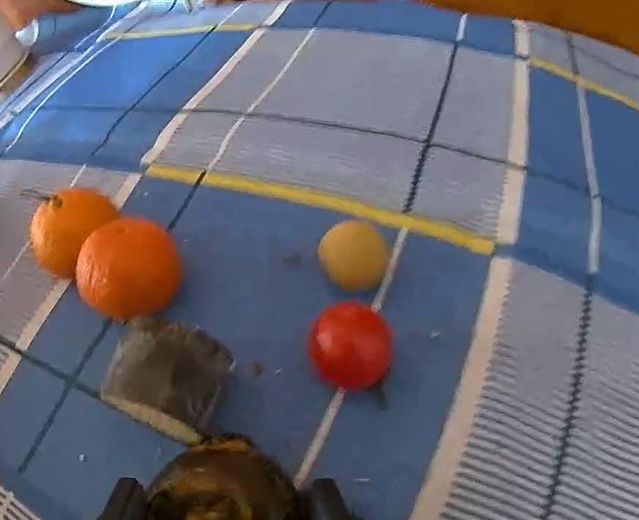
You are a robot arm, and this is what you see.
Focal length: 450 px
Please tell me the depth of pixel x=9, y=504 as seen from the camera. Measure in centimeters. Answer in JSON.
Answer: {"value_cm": 12.0}
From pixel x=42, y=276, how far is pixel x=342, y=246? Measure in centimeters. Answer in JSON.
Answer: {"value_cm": 14.1}
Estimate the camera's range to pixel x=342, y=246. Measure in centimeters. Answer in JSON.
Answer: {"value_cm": 15.5}
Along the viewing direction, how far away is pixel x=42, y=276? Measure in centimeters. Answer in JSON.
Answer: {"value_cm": 18.5}
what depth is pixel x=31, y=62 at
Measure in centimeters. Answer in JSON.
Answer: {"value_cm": 36.2}
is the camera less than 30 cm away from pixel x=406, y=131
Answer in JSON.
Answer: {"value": true}
